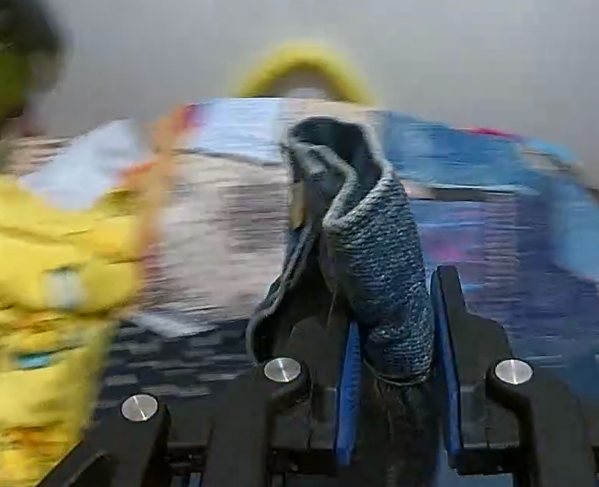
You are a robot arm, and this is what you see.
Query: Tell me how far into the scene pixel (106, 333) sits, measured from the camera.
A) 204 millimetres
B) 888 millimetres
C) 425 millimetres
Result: C)
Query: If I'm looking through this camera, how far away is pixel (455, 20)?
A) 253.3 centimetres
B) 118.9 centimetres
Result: B)
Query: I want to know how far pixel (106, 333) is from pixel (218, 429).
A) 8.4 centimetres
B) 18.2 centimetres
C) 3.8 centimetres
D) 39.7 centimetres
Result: D)
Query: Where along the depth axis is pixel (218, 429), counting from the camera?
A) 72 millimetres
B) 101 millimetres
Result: A)
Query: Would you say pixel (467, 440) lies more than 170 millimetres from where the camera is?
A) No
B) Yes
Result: A)
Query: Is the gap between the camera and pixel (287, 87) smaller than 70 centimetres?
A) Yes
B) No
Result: B)
